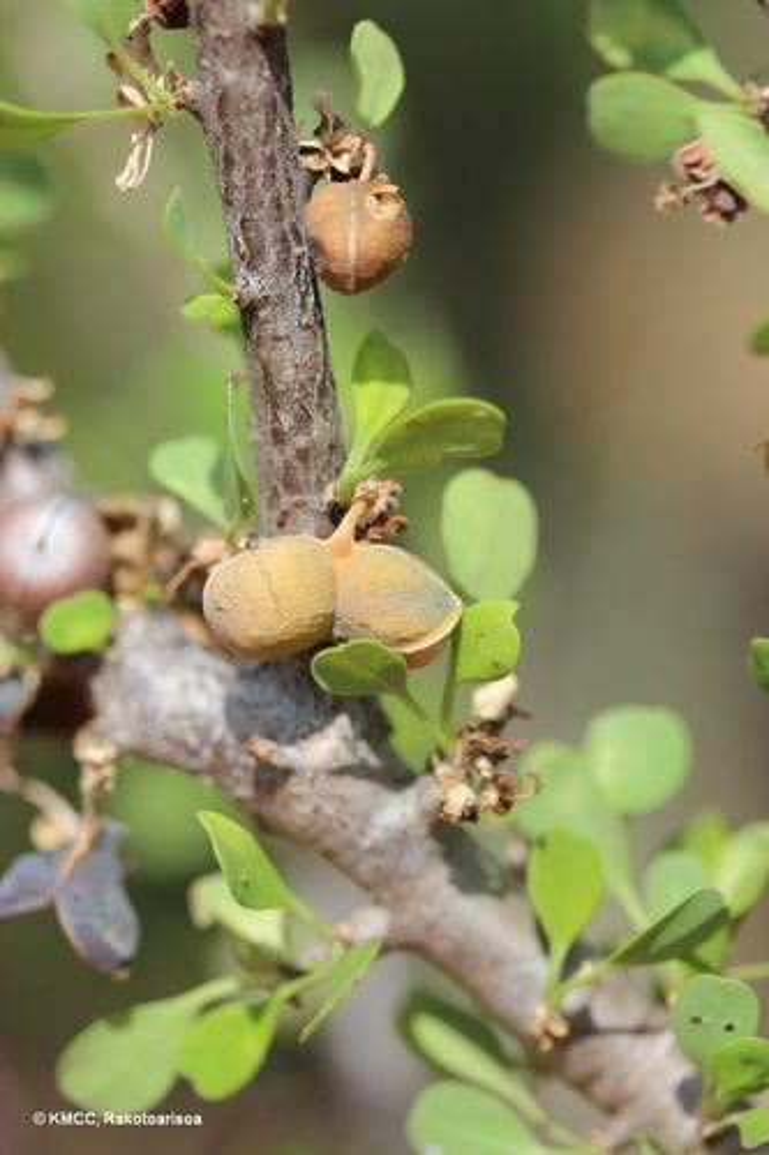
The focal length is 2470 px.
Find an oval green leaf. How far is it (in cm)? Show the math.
Location: (132, 1052)
Edges: (68, 1098), (234, 980)
Size in the image = √((234 - 68)² + (1098 - 980)²) = 204 px
Actual size ≈ 1.6 cm
Depth = focal length × actual size / size in the image = 2470 × 1.6 / 204 = 19.4 cm
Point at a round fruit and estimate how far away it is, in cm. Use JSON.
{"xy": [271, 599], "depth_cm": 16.6}
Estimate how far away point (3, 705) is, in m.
0.205
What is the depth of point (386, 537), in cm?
17.4
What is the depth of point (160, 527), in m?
0.209
